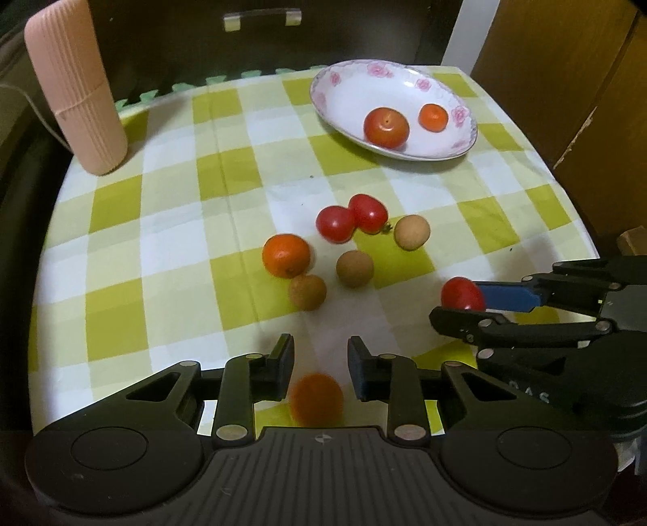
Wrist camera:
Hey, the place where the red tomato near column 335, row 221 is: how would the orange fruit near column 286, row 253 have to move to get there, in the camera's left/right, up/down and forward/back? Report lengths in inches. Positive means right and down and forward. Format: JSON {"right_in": 1.3, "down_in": -0.9, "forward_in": 0.9}
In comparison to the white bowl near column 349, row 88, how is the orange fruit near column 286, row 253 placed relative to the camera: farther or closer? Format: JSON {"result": "closer"}
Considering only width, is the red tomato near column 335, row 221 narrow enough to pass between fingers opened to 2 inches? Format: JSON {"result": true}
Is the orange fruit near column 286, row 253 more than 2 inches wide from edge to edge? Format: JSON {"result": false}
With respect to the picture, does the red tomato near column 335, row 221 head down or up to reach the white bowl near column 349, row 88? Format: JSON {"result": "up"}
